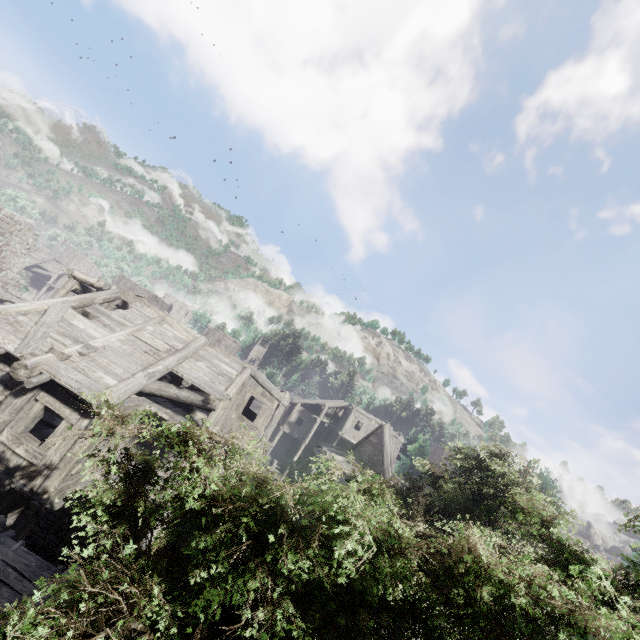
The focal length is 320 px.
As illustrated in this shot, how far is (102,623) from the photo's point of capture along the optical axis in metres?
3.23

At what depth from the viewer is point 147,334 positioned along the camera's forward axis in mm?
12938

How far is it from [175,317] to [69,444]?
72.8m

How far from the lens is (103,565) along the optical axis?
3.74 m

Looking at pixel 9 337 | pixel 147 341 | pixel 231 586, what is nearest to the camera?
pixel 231 586

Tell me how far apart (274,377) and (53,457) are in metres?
59.0

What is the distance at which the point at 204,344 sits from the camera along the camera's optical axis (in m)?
14.4

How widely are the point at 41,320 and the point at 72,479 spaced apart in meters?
5.09

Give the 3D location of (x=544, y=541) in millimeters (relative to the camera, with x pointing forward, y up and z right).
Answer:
(4914, -3401, 3448)

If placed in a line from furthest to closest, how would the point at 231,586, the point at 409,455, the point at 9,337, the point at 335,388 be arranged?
the point at 335,388 > the point at 409,455 > the point at 9,337 > the point at 231,586

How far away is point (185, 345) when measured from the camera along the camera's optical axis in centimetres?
1341

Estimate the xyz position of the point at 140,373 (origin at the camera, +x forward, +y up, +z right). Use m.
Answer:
(10.38, -1.73, -5.82)

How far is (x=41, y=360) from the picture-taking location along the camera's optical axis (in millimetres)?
8977

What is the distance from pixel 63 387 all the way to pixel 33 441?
1650 mm

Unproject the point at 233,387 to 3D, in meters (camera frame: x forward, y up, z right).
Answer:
(12.88, -2.72, -3.48)

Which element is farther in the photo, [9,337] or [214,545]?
[9,337]

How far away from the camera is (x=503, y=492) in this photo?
9.38 m

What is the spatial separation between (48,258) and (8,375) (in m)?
46.3

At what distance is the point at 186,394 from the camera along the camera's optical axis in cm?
1205

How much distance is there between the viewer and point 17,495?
11.7m

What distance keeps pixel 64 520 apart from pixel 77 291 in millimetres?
9721

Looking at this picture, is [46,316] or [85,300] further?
[85,300]

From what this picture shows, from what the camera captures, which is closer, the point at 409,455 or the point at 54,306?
the point at 54,306
